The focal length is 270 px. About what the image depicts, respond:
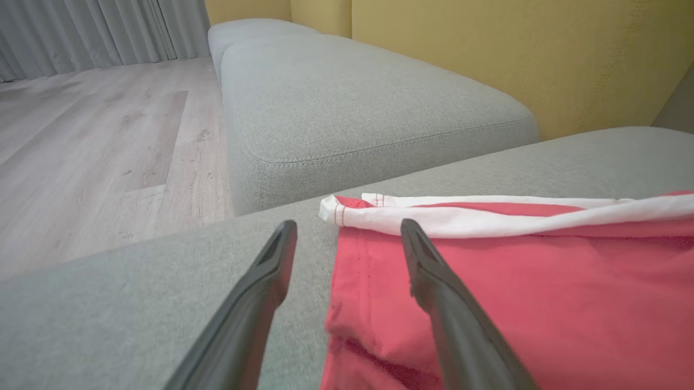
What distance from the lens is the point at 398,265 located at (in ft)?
0.502

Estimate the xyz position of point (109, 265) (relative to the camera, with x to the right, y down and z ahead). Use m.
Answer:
(-0.157, 0.038, 0.170)

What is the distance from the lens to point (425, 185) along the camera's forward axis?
0.235 m

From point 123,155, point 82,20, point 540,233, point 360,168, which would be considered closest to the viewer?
point 540,233

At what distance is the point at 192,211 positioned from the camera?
79.7 centimetres

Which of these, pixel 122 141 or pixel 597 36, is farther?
pixel 122 141

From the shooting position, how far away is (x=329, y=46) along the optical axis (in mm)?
815

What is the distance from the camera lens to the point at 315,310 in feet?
0.432

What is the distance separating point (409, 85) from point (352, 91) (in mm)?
113

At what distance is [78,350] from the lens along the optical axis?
118 millimetres

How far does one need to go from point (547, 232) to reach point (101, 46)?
3.739 meters

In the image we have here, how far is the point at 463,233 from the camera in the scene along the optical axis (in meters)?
0.157

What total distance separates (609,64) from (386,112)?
40.0 centimetres

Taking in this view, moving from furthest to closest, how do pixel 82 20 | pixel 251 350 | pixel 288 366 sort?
pixel 82 20 > pixel 288 366 > pixel 251 350

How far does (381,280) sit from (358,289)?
0.048 feet

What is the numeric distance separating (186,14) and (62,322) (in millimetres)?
3434

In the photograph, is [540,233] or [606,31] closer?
[540,233]

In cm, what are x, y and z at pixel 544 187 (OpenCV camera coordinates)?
(16.5, -1.7, 21.9)

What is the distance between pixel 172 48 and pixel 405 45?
2861mm

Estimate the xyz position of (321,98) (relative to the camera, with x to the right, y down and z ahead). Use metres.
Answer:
(-0.044, -0.186, 0.451)

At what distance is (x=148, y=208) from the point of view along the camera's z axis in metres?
0.808

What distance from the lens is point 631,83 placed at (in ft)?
1.442

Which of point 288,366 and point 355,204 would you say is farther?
point 355,204
